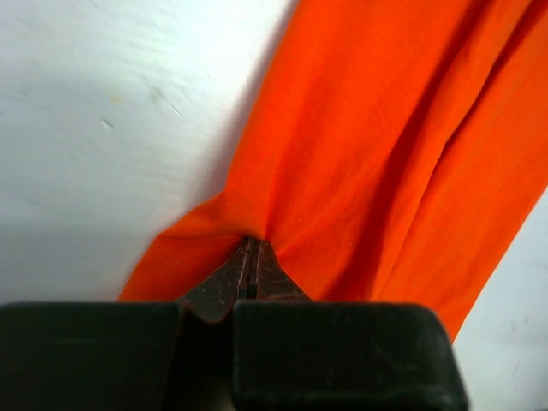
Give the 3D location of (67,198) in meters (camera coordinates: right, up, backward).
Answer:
(-0.069, 0.004, -0.114)

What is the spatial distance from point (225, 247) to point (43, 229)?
6.6 cm

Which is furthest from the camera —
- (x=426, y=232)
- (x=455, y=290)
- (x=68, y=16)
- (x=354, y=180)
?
(x=455, y=290)

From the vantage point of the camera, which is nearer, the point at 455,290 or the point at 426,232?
the point at 426,232

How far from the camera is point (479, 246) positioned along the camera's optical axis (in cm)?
21.5

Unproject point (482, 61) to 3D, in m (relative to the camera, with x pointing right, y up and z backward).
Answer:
(0.100, 0.069, -0.155)

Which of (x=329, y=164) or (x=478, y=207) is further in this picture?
(x=478, y=207)

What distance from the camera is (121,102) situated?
0.366ft

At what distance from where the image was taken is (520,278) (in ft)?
0.805

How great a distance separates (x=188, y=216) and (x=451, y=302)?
18.7cm

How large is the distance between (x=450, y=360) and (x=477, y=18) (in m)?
0.173

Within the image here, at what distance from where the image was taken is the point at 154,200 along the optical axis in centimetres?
12.6

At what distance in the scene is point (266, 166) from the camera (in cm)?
13.5

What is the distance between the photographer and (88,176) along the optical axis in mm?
115

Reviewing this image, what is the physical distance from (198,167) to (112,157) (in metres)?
0.030

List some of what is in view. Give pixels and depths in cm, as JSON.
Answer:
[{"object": "cloth", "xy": [368, 145], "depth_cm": 15.1}]

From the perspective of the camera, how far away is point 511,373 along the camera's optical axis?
0.283m

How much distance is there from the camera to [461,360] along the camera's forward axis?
24.8 centimetres
